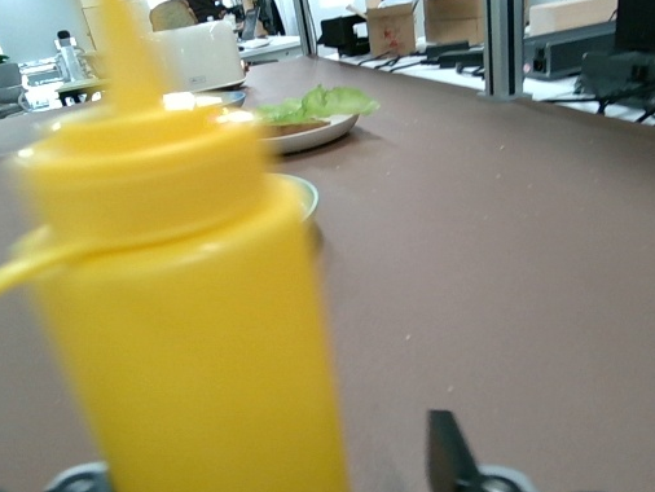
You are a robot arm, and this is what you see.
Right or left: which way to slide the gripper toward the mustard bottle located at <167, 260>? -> The answer is left.
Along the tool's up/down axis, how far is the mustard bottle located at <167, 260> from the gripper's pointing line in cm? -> Shift 7.0 cm up to line up.
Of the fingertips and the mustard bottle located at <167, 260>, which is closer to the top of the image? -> The mustard bottle located at <167, 260> is closer to the top edge than the fingertips.
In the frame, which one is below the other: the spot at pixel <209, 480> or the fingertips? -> In the frame, the spot at pixel <209, 480> is below the fingertips.
